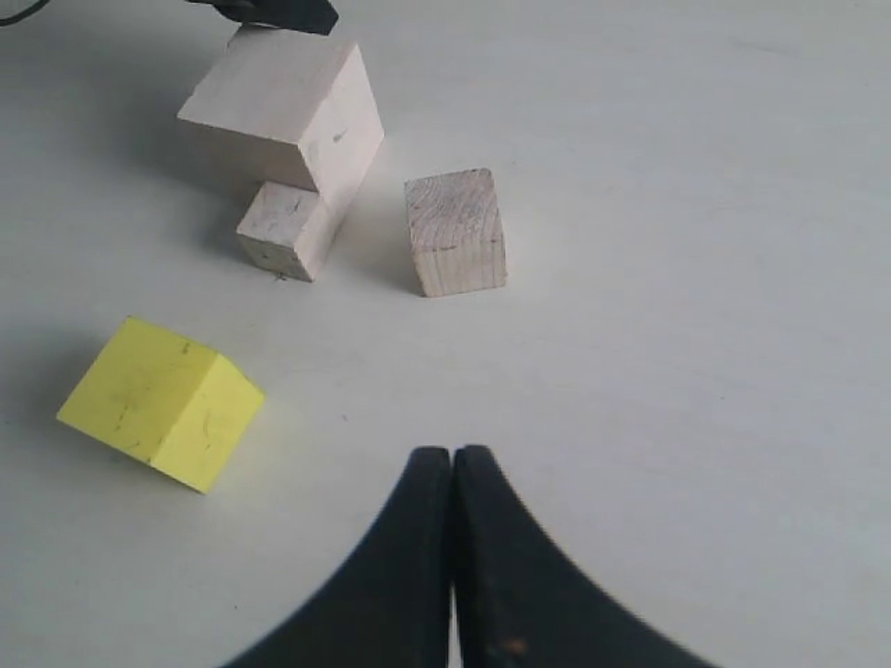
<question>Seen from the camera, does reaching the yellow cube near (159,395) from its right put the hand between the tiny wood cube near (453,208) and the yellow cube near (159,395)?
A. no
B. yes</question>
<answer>B</answer>
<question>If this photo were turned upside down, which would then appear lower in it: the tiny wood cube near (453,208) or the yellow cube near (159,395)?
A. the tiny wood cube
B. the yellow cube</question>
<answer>A</answer>
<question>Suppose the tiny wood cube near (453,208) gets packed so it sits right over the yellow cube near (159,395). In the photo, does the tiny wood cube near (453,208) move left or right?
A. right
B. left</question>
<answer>B</answer>
